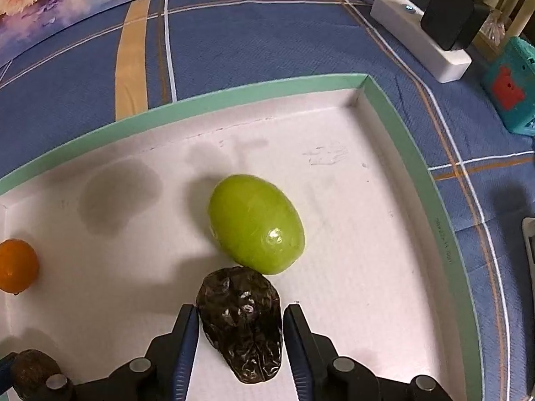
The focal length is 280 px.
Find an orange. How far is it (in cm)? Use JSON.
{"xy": [13, 266], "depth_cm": 12.6}
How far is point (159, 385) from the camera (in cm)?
7.1
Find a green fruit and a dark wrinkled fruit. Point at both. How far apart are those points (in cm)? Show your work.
Green fruit: pixel (256, 224), depth ~ 11.4 cm
Dark wrinkled fruit: pixel (242, 329), depth ~ 11.0 cm
Gap across the image ~ 4.3 cm
Depth gap = 11.4 - 11.0 = 0.4 cm
Distance = sqrt(gap across the image**2 + depth gap**2) = sqrt(4.3**2 + 0.4**2) = 4.3 cm
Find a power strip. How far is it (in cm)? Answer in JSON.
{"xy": [421, 38], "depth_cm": 16.4}
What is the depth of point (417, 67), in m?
0.179
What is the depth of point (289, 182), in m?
0.154
